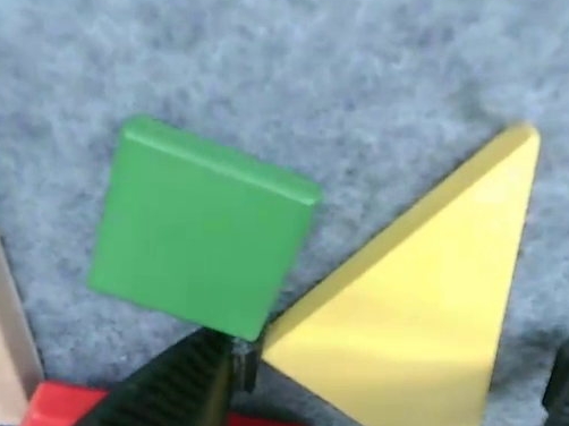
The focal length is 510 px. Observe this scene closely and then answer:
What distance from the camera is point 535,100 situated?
0.086 metres

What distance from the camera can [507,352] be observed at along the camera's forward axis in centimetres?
11.5

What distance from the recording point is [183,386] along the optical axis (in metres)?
0.093

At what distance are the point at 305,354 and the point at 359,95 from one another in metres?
0.053

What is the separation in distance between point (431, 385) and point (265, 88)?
0.070m

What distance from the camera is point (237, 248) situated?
3.61 inches

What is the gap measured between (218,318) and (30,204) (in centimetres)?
4.4

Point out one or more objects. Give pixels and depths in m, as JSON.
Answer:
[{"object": "green square", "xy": [198, 229], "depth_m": 0.090}]

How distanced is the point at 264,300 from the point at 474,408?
0.174ft

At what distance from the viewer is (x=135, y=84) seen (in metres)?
0.088

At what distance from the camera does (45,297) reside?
11.4 centimetres

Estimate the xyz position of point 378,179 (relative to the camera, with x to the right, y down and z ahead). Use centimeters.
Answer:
(1.8, -0.6, 9.5)

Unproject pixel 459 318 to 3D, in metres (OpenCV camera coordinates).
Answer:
(0.034, 0.020, 0.098)

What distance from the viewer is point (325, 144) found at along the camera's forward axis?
0.303 ft

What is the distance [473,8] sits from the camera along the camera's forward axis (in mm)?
80

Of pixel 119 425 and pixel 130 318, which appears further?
pixel 130 318

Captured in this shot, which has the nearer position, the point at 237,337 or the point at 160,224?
the point at 160,224
